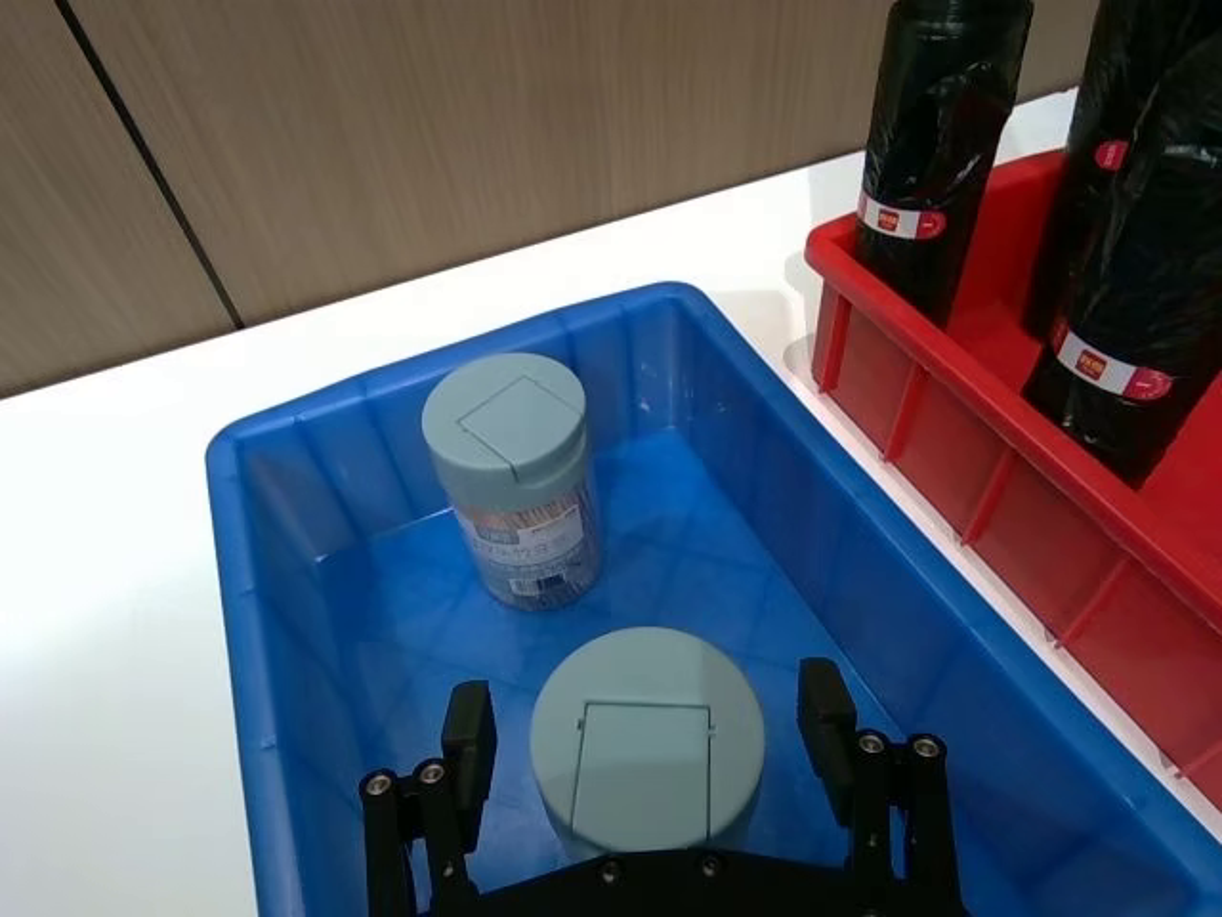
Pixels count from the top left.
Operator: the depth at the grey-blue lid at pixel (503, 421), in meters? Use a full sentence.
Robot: Relative to the camera, the grey-blue lid at pixel (503, 421) sits at a depth of 0.211 meters.
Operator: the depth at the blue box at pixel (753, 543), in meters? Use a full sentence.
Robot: Relative to the camera, the blue box at pixel (753, 543) sits at a depth of 0.275 meters.
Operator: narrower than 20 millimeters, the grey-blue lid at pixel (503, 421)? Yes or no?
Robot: no
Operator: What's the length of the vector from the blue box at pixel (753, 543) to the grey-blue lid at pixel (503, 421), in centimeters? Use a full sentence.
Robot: The direct distance between the blue box at pixel (753, 543) and the grey-blue lid at pixel (503, 421) works out to 11.2 centimeters.
